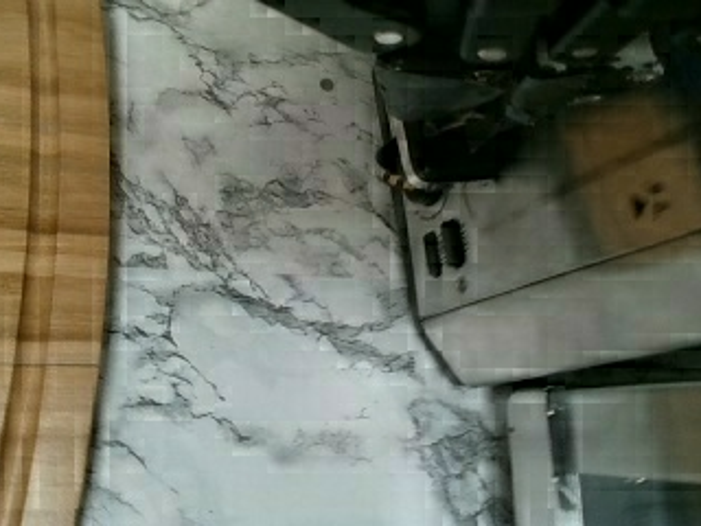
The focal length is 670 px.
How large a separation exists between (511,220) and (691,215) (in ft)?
0.193

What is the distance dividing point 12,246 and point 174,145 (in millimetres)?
74

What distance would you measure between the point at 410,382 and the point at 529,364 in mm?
76

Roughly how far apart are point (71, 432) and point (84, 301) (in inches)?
1.68

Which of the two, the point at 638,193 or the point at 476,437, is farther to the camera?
the point at 476,437

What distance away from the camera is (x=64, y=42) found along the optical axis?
0.245m

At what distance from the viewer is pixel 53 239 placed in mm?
229

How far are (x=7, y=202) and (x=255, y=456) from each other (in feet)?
0.406

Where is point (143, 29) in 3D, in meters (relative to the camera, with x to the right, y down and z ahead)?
(-0.084, -0.095, 0.273)

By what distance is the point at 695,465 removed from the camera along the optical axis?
0.178m

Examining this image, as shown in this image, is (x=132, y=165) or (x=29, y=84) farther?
(x=132, y=165)

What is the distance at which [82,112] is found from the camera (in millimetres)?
241

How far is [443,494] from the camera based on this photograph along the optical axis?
0.268 m

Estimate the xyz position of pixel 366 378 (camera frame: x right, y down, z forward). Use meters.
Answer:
(0.007, 0.046, 0.269)

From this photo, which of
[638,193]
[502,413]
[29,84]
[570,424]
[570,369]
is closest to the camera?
[638,193]

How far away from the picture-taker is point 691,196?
143mm

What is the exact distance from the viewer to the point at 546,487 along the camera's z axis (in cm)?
22.5

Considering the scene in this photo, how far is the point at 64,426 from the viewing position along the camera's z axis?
215 millimetres

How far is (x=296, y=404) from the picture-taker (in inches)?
10.17

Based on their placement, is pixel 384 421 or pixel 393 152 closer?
pixel 393 152

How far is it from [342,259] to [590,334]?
12.1 centimetres

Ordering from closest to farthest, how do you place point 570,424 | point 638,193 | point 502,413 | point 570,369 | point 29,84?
point 638,193
point 570,369
point 570,424
point 29,84
point 502,413

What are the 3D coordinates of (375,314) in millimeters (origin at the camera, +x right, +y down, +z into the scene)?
(10, 21, 277)
